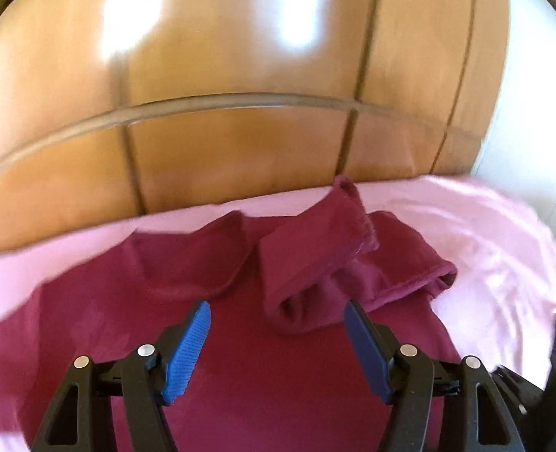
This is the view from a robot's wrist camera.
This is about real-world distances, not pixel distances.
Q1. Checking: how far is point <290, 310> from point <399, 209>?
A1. About 32.3 cm, straight-line.

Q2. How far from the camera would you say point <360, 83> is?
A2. Close to 36.4 cm.

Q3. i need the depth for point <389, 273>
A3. Around 21.4 cm.

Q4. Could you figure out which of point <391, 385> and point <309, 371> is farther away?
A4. Point <309, 371> is farther.

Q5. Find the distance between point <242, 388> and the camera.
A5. 14.1 cm or so.

